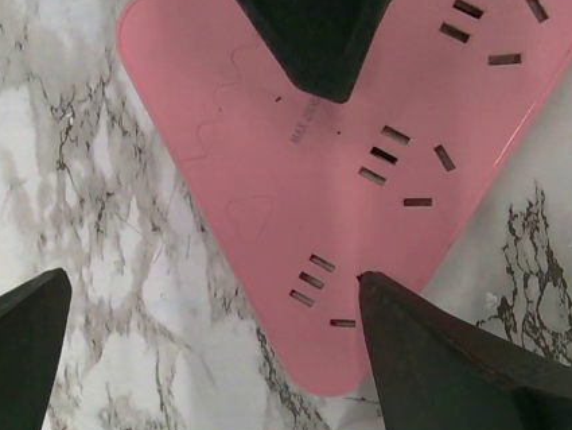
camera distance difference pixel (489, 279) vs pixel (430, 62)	0.03 meters
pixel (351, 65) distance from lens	0.11 meters
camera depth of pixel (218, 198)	0.16 meters
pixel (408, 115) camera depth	0.14 meters
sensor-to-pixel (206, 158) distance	0.16 meters
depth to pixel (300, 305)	0.16 meters
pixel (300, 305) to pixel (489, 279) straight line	0.06 meters
